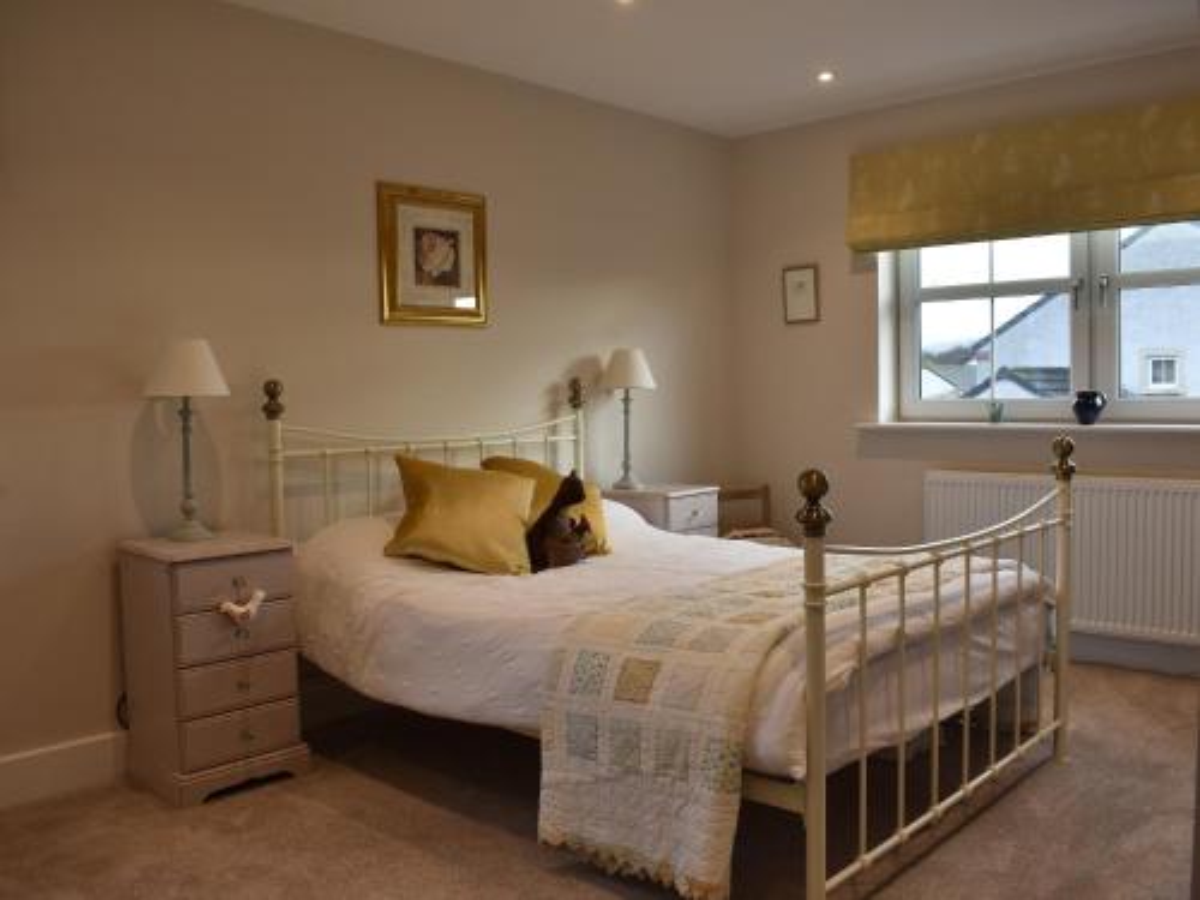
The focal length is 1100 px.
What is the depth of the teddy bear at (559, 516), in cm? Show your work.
Edges: (570, 472), (569, 565)
True span ≈ 29.6 cm
Span in pixels = √((570 - 569)² + (565 - 472)²) = 93 px
Distance from the camera = focal length × true span / span in pixels = 1100 × 29.6 / 93 = 350.1 cm
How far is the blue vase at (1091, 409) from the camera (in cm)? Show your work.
Edges: (1089, 390), (1089, 425)
True span ≈ 14.0 cm
Span in pixels = 425 - 390 = 35 px
Distance from the camera = focal length × true span / span in pixels = 1100 × 14.0 / 35 = 440.0 cm
